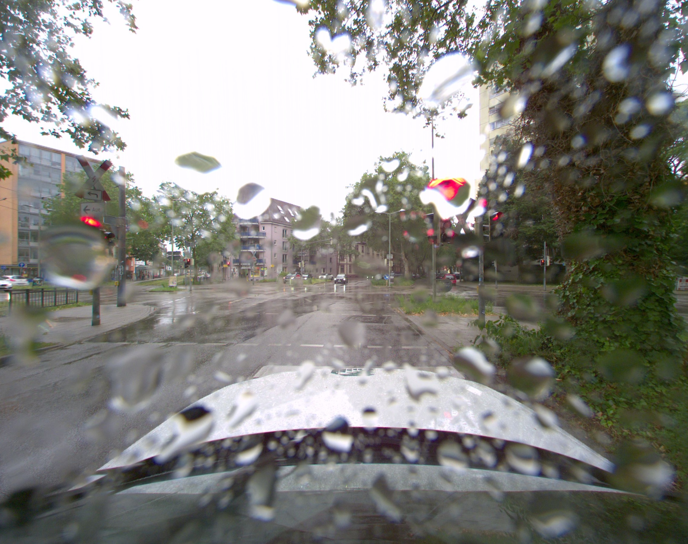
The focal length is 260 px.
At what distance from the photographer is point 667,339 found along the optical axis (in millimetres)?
6089

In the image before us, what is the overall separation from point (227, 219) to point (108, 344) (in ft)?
116

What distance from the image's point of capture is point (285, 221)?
5720 centimetres

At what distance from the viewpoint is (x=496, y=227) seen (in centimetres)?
681

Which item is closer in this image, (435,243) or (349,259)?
(435,243)

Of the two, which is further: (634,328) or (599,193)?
(599,193)

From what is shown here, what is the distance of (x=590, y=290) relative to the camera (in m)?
22.4

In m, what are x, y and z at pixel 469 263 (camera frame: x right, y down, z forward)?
(18.94, -1.04, 40.34)

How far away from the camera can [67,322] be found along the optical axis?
8223 mm

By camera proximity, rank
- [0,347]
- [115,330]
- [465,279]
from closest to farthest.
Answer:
1. [0,347]
2. [115,330]
3. [465,279]

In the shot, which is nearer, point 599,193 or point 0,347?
point 0,347

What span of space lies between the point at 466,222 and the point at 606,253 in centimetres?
2749

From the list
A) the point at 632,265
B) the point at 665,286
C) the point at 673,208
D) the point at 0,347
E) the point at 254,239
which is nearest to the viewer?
the point at 0,347

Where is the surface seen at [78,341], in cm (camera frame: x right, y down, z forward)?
(-632, 165, 601)

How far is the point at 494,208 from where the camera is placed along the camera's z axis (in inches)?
265

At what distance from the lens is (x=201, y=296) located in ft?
53.1

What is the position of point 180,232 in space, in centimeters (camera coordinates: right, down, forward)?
(-2164, -487, 3302)

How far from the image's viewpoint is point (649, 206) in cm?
2459

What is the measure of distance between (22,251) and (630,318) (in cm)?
7244

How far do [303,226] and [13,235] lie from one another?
151 ft

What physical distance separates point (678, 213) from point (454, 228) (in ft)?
95.6

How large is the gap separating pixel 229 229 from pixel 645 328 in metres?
44.0

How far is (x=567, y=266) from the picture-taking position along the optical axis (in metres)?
38.5
